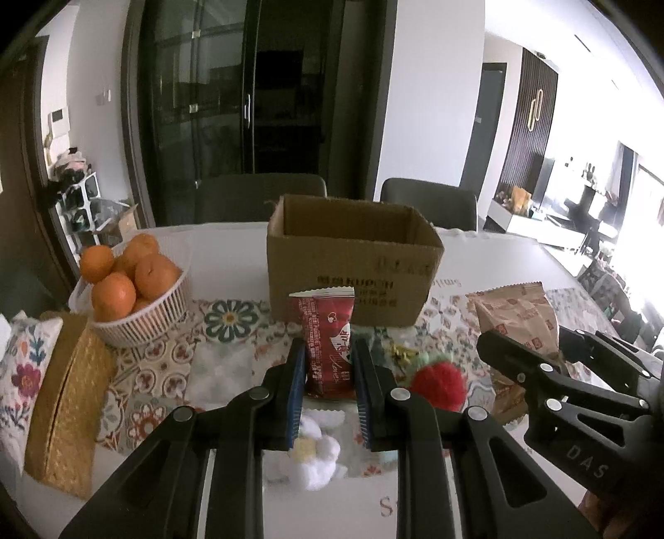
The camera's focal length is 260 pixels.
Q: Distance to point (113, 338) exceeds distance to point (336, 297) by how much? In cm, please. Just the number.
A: 15.6
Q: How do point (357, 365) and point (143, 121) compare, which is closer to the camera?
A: point (357, 365)
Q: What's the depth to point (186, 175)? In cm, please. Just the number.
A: 136.3
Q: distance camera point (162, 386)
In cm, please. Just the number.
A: 28.3
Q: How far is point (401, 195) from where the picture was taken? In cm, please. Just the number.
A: 72.5
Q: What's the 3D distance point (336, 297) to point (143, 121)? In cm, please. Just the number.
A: 178.8
